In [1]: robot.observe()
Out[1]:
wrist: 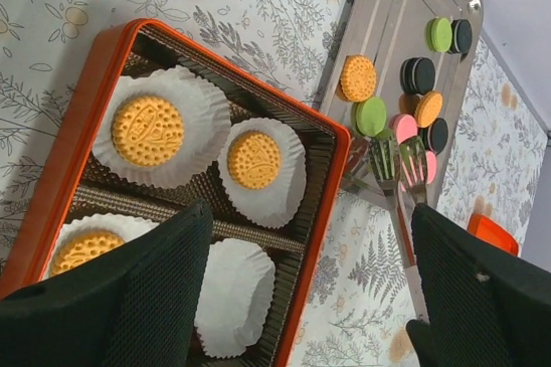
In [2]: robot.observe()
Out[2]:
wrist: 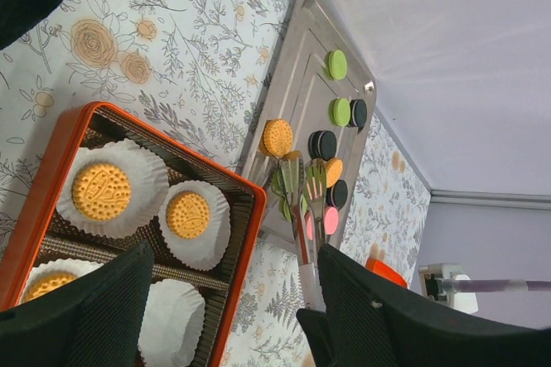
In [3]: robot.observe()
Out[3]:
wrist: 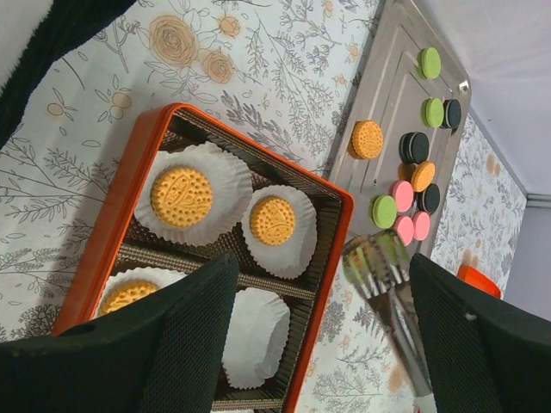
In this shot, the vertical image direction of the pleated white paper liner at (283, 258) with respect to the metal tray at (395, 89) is down.
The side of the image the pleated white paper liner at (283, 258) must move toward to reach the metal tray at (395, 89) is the right.
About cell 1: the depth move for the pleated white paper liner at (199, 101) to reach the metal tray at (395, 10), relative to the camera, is farther
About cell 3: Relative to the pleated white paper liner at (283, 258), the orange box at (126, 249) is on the left in the image.
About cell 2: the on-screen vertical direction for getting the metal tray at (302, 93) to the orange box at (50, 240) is down
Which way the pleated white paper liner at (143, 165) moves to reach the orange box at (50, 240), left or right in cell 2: left.
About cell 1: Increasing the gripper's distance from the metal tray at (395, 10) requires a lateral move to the left.
